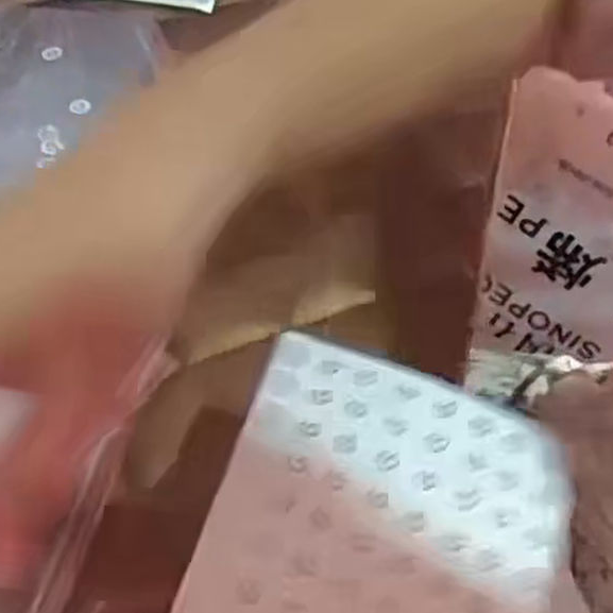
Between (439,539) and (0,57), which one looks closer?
(439,539)

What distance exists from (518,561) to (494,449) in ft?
0.102

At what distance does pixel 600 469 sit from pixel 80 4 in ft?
1.086

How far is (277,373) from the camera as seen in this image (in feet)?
0.804

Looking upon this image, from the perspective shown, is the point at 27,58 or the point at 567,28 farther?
the point at 27,58

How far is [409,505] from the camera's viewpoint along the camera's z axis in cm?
23.0

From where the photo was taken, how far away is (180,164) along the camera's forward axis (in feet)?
0.676

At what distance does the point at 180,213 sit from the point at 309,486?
7.9 cm

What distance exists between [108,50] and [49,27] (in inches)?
1.48

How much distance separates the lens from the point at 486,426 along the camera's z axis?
0.824ft

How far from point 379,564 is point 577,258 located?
50.0cm

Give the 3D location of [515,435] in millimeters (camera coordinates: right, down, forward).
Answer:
(61, 37, 252)

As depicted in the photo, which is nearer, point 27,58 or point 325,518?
point 325,518

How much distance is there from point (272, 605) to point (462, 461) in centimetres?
7.0

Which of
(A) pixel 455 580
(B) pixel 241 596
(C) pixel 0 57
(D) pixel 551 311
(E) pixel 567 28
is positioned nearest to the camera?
(B) pixel 241 596

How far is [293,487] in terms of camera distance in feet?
0.722

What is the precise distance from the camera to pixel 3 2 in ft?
1.374

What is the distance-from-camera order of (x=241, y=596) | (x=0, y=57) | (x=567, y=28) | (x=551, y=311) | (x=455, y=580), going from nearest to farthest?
(x=241, y=596) → (x=455, y=580) → (x=567, y=28) → (x=0, y=57) → (x=551, y=311)

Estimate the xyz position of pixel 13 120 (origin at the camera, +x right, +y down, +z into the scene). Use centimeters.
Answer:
(-13.5, -8.6, 37.0)

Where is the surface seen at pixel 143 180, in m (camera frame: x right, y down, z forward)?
(-0.040, -0.031, 0.203)

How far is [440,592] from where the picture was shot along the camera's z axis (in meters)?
0.223

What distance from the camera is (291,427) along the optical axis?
0.762 ft

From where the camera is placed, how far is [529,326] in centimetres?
72.4
